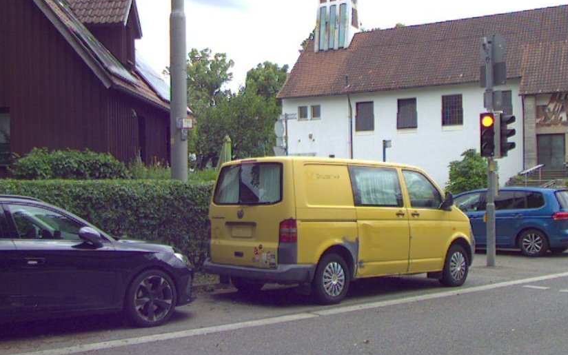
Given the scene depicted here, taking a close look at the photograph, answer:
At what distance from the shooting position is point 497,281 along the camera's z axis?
11204mm

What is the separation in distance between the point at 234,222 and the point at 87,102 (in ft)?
25.1

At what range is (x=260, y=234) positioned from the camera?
9042 mm

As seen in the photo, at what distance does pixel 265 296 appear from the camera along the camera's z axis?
923cm

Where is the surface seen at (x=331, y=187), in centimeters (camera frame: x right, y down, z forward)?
(63, 14, 952)

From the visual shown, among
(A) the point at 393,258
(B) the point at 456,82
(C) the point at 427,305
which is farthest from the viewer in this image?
(B) the point at 456,82

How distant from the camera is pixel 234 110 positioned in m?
20.6

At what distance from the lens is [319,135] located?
55849 mm

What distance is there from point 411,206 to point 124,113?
9041mm

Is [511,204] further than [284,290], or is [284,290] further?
[511,204]

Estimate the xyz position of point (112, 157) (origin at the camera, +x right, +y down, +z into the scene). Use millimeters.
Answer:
(-3975, -440, 15310)

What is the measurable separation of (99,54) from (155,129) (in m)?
2.92

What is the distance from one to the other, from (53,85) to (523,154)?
38024mm

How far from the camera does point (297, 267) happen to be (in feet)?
29.3

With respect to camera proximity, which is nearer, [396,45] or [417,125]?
[417,125]

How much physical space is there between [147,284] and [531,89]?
146 feet

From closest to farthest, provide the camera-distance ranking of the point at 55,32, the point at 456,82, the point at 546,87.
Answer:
the point at 55,32 < the point at 546,87 < the point at 456,82

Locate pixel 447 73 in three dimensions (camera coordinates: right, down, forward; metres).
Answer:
(11.54, -7.20, 51.01)

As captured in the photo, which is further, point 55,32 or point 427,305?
point 55,32

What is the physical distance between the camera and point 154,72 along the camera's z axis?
80.3ft

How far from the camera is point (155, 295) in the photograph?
7425mm

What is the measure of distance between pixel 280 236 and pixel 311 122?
47.5m

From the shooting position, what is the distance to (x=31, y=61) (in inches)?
615
